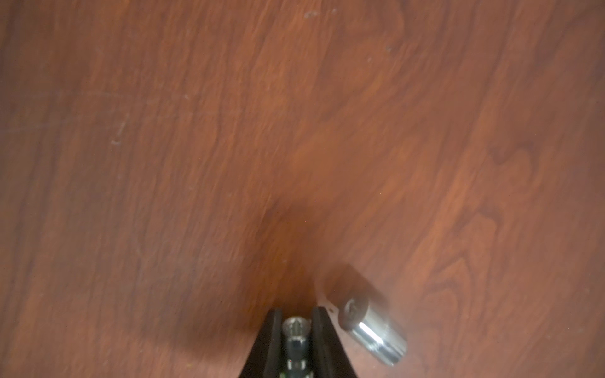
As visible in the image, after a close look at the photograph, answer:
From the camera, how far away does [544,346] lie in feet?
0.37

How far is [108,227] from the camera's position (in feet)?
0.28

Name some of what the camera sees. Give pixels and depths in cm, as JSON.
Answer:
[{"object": "small socket", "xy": [295, 329], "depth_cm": 8.0}]

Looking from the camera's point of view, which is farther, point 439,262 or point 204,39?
point 439,262

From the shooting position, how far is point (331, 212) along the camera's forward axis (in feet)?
0.31

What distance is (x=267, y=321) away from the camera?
8.1 centimetres

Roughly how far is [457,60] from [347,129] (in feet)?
0.18

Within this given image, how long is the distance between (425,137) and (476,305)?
8.4 centimetres

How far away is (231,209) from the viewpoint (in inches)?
3.51

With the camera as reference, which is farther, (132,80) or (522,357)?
(522,357)

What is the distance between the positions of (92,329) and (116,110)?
0.285 feet

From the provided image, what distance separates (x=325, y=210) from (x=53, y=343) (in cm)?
12.8

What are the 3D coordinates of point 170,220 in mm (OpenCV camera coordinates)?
(-53, 10, 88)

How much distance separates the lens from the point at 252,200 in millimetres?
90

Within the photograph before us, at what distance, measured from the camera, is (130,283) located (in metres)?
0.09

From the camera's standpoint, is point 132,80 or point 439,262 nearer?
point 132,80

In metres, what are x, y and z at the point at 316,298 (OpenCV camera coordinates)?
(0.008, 0.045, 0.097)

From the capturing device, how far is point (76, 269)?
87mm
